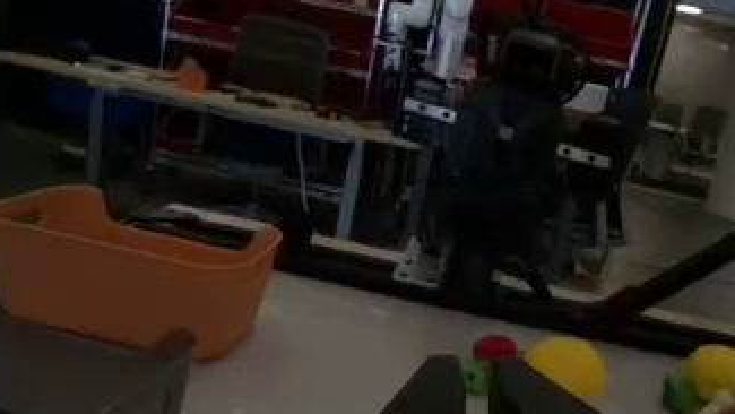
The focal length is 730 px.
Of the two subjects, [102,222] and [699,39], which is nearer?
[102,222]

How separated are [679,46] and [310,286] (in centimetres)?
372.4

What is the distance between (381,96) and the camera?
3.386 meters

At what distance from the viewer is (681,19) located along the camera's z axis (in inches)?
153.99

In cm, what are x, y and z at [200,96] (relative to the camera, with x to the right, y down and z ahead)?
(-65.3, -43.0, 297.6)

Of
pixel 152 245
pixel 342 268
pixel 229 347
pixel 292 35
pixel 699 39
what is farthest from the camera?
pixel 699 39

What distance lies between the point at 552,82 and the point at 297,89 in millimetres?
2771

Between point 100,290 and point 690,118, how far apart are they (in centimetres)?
392.6

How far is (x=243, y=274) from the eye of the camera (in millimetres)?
544

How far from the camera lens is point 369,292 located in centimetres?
77.3

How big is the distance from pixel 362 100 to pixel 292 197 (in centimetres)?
56.3

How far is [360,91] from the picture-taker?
351.3 centimetres

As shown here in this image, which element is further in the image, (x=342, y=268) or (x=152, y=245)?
(x=342, y=268)

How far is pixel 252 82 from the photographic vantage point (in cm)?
334.1

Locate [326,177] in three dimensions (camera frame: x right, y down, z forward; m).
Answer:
(-0.174, -0.125, 3.290)

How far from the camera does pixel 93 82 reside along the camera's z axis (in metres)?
3.019

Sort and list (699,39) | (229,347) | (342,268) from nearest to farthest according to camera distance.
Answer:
(229,347), (342,268), (699,39)

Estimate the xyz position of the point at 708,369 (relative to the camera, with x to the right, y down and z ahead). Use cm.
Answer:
(29.7, 14.1, 60.9)

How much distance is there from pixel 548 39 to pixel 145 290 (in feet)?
1.251

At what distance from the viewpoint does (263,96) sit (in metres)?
3.274

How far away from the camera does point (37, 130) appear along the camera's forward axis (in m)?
3.834

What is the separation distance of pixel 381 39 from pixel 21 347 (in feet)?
9.977

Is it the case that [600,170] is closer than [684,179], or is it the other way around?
[600,170]
